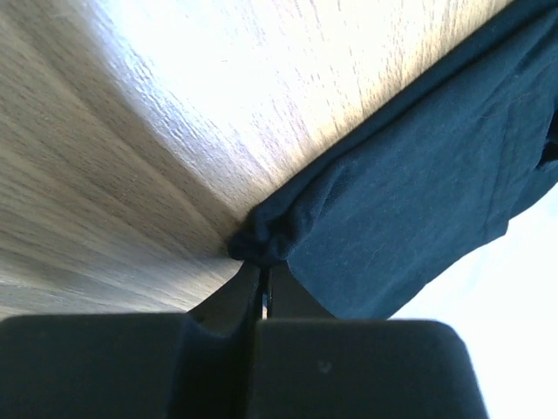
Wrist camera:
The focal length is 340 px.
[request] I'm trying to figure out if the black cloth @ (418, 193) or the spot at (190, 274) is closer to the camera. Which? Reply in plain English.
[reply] That's the spot at (190, 274).
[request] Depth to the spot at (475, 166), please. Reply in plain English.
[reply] It's roughly 207 mm from the lens.
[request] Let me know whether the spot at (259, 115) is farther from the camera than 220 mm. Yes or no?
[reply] No
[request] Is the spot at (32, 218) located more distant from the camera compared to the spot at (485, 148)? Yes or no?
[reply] No
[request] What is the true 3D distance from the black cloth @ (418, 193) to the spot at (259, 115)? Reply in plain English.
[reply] roughly 120 mm
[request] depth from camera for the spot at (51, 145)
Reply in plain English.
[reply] I'd estimate 77 mm.
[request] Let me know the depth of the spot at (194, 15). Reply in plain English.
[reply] I'd estimate 76 mm.
